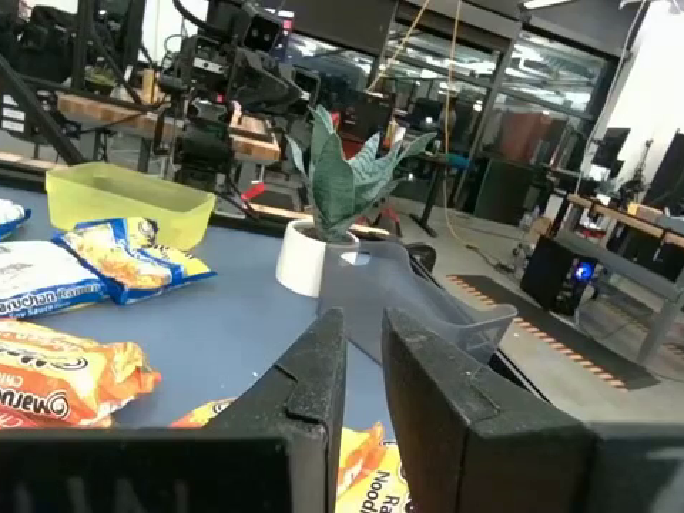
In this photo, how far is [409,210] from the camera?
176.64 inches

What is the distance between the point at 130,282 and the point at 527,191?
15.479 ft

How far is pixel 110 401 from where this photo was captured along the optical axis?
270 mm

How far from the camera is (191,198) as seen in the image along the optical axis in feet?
2.161

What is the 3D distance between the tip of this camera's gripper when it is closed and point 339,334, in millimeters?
21

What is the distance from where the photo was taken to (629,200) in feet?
10.384

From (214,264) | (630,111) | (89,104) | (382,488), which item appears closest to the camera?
(382,488)

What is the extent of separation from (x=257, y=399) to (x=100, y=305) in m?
0.431

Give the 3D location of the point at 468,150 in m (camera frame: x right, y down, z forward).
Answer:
(1.197, -1.012, 4.466)

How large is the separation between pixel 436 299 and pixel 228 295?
256 mm

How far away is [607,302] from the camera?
11.873 ft

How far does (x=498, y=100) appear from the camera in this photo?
14.400ft

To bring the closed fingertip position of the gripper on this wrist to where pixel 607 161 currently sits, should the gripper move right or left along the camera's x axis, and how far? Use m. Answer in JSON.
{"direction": "right", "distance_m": 2.150}

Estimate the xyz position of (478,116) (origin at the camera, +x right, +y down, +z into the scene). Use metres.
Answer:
(1.272, -1.317, 4.391)

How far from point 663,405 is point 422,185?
9.312ft

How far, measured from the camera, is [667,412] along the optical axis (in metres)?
2.214

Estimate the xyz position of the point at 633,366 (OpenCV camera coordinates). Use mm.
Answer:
(1622, 615, 2615)

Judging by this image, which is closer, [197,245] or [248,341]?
[248,341]

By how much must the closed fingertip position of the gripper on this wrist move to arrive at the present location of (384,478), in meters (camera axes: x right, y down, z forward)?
(0.016, 0.108, 0.155)

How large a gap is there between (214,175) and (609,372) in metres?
2.463

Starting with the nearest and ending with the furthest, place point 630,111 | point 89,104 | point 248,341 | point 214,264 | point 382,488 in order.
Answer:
point 382,488 → point 248,341 → point 214,264 → point 89,104 → point 630,111

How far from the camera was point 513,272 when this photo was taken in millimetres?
3698

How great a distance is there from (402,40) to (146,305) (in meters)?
4.184

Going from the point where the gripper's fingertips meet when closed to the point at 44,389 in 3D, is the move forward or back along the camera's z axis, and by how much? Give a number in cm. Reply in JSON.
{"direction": "forward", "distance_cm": 14.1}

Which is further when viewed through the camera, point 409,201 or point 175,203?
point 409,201

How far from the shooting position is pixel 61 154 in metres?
0.672

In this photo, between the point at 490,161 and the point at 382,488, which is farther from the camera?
the point at 490,161
